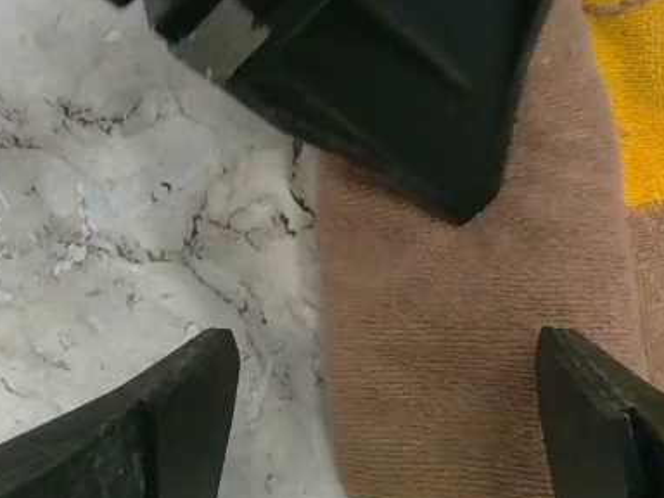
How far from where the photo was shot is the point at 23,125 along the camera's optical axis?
189 mm

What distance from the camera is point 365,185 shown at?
0.174m

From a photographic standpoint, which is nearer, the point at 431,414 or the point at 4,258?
the point at 431,414

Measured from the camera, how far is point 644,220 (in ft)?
0.619

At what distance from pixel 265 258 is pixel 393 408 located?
53 millimetres

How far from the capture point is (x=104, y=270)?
0.621 ft

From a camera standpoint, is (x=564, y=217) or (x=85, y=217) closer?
(x=564, y=217)

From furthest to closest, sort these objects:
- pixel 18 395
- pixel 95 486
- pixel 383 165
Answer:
pixel 18 395
pixel 383 165
pixel 95 486

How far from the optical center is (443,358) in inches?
6.45

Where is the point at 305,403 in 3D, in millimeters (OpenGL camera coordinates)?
(-6, -40, -195)

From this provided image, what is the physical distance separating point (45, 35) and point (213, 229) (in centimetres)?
6.2

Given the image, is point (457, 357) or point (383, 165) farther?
point (457, 357)

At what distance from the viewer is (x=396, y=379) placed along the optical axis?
0.168 meters

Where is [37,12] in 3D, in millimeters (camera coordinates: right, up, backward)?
(-71, 58, -192)

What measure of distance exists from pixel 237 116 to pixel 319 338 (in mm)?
61

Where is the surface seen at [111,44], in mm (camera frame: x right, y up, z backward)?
(-54, 51, -194)

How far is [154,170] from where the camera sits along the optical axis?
0.634ft

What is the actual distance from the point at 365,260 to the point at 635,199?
7.4cm

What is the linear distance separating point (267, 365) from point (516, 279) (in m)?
0.069

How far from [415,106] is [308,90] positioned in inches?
0.92

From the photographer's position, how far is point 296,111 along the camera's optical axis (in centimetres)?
12.0

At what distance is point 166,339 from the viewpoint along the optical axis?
0.190 metres

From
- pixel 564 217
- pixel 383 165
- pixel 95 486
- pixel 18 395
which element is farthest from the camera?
pixel 18 395
